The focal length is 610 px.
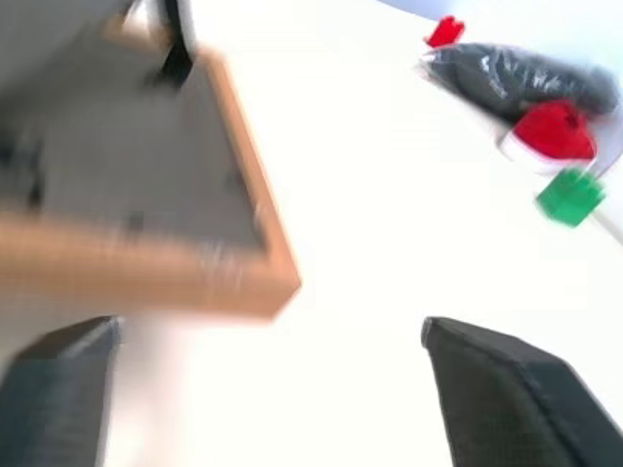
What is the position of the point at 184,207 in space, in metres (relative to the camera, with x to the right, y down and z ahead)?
(-0.035, -0.007, 0.165)

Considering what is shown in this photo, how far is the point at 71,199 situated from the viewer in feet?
0.466

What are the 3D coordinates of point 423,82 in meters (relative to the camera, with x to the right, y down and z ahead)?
(0.120, -0.164, 0.701)

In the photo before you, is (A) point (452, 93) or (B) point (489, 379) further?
(A) point (452, 93)

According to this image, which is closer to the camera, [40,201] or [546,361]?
[546,361]

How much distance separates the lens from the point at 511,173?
59.0cm

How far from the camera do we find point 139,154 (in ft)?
0.556

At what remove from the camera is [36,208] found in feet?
0.439

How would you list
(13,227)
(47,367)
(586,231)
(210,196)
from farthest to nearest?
(586,231)
(210,196)
(13,227)
(47,367)

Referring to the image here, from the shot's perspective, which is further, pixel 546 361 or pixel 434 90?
pixel 434 90

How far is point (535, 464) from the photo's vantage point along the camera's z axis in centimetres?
6.8

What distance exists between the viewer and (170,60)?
0.685ft

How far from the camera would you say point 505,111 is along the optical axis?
72.3 centimetres

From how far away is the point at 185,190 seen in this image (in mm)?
170

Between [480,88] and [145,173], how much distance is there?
2.025ft

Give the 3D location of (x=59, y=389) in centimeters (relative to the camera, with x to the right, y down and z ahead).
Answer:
(-3.0, 1.9, 6.9)

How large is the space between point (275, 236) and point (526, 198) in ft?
1.398

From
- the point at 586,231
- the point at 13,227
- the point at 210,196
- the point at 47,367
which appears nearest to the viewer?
the point at 47,367

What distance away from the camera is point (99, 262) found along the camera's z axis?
0.133 meters

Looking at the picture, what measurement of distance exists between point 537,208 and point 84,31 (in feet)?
1.541

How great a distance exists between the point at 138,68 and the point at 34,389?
155mm

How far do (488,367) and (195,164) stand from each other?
12.3 centimetres

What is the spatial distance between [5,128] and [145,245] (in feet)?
0.154
